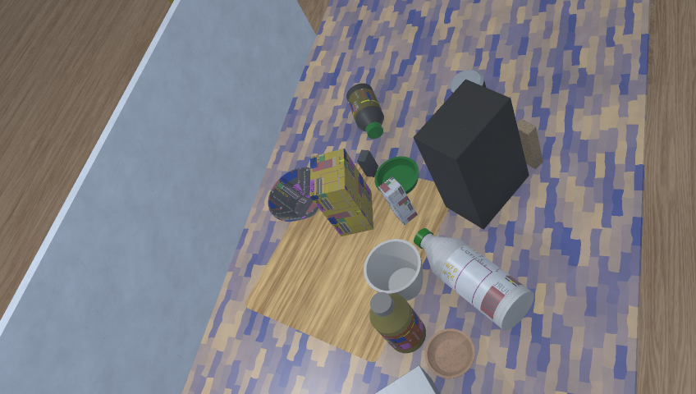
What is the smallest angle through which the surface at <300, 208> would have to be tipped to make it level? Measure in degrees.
~0 degrees

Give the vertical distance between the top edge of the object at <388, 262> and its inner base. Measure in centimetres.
~6 centimetres

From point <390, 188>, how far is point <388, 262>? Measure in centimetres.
~11 centimetres

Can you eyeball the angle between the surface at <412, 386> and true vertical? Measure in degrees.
~90 degrees

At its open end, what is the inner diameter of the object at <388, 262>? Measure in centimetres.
~8 centimetres

